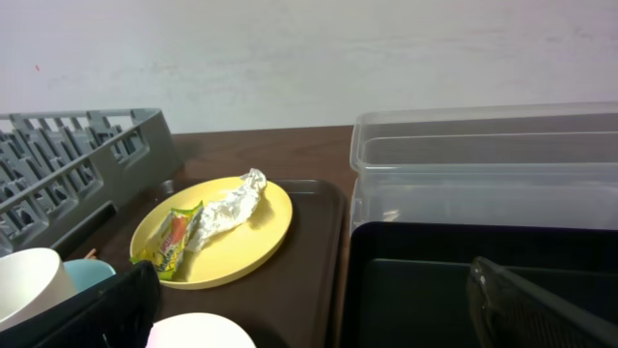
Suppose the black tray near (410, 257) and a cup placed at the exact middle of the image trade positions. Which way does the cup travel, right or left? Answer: right
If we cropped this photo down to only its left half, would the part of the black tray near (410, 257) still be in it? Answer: no
